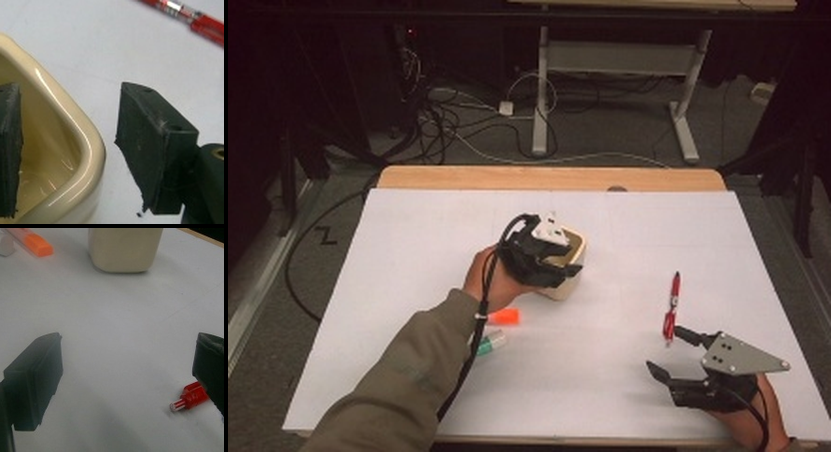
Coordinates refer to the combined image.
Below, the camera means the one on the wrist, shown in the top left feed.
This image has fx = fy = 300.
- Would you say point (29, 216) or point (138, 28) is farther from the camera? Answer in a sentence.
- Point (138, 28) is further away.
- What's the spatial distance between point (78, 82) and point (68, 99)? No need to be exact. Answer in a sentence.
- That's roughly 14 centimetres.
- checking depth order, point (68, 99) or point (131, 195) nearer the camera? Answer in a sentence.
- The nearer one is point (68, 99).
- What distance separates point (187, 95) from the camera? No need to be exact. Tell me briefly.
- 24 centimetres from the camera.
